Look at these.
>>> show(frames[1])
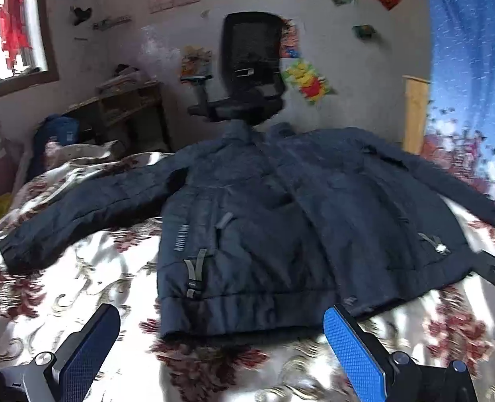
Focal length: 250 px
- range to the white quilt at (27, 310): 23.3 centimetres
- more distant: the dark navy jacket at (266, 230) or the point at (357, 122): the point at (357, 122)
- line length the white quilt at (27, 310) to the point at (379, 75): 274.4 centimetres
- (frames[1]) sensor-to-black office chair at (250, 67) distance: 117.3 centimetres
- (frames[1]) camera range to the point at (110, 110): 104.5 centimetres
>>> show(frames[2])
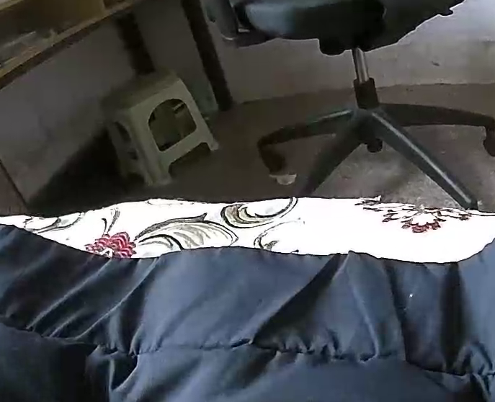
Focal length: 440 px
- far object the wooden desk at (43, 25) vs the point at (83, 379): the wooden desk at (43, 25)
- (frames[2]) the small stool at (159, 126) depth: 144.6 centimetres
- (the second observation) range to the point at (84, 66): 159.7 centimetres
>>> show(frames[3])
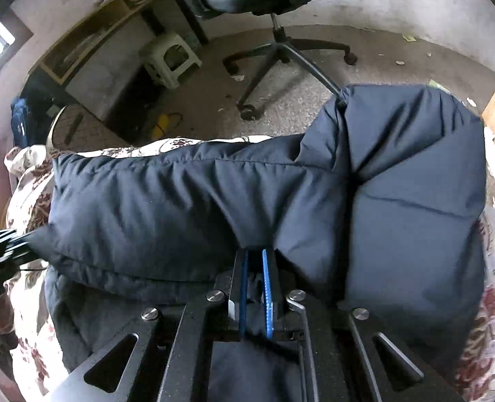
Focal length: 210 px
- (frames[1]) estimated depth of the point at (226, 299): 22.1 centimetres
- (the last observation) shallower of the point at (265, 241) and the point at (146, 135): the point at (265, 241)
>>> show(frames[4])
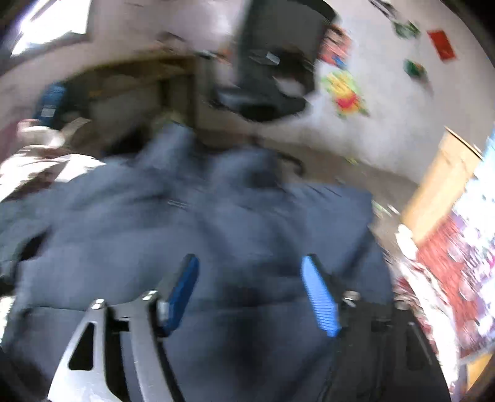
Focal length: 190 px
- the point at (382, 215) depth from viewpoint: 104.1 centimetres
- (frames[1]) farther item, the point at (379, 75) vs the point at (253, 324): the point at (379, 75)
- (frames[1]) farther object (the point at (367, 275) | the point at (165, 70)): the point at (165, 70)
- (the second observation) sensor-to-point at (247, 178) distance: 133.6 centimetres
